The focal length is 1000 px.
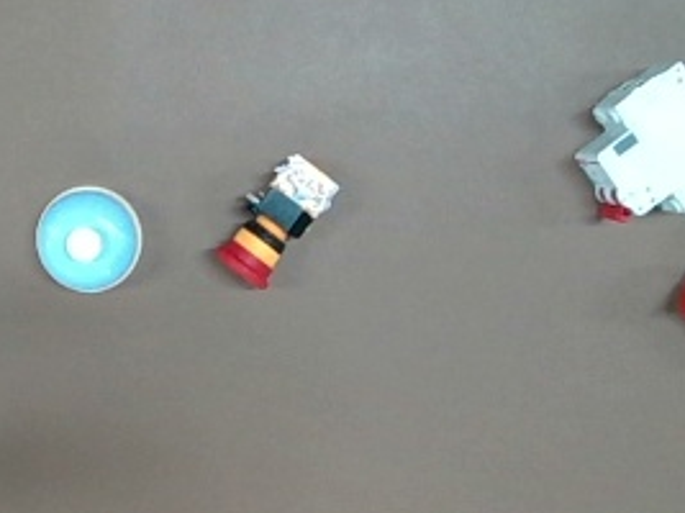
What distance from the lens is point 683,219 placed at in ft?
2.126

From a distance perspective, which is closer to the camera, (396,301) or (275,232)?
(275,232)

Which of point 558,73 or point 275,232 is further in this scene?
point 558,73

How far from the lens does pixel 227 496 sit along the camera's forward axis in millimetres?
627

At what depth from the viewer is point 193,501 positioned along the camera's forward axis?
0.624m

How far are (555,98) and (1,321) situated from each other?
0.360m

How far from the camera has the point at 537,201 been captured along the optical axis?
63.4 centimetres

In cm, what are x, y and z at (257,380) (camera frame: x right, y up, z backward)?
(-5.3, -7.8, -62.2)

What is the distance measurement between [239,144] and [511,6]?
0.176 metres

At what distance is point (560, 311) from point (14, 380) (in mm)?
342

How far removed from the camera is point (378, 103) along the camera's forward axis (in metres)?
0.614

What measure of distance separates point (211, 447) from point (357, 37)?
0.265 m

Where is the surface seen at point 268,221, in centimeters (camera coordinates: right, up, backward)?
(-4.4, 2.0, -58.7)

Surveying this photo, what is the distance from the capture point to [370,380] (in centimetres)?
63.2

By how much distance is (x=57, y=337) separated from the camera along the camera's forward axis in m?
0.600

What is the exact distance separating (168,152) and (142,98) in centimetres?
3.5

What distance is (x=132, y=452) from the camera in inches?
24.22

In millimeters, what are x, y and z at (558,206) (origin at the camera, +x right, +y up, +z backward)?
(126, 29, -636)

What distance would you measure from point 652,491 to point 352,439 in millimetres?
195

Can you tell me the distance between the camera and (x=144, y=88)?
1.946 ft

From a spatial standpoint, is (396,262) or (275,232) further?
(396,262)
